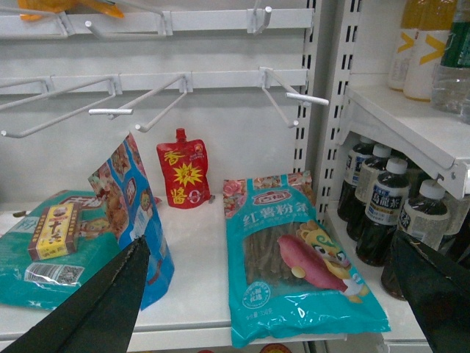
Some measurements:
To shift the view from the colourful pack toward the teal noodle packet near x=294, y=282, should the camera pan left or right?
right
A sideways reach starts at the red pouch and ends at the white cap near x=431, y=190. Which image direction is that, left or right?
right
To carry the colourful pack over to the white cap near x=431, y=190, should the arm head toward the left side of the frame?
no
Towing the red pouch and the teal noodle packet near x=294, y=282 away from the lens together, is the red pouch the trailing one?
no
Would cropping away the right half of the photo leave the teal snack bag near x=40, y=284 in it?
yes
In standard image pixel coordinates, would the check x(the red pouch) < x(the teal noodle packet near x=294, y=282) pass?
yes
